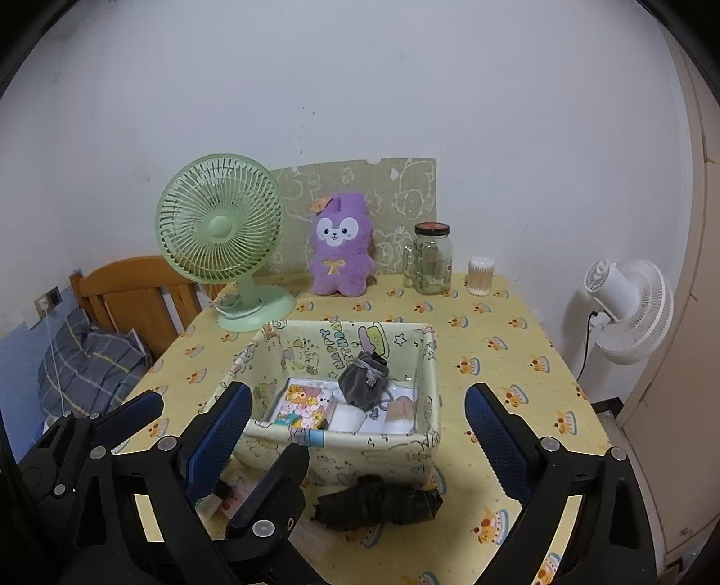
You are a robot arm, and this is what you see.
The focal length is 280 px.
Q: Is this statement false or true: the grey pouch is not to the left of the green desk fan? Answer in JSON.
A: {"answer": "true"}
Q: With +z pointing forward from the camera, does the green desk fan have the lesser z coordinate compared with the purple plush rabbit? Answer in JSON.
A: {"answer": "yes"}
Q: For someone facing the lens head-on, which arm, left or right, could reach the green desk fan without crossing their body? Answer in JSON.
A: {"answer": "right"}
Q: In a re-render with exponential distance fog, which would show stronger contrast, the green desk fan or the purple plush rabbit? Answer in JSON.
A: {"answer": "the green desk fan"}
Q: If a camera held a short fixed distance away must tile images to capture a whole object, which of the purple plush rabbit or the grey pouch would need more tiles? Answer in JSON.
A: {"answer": "the purple plush rabbit"}
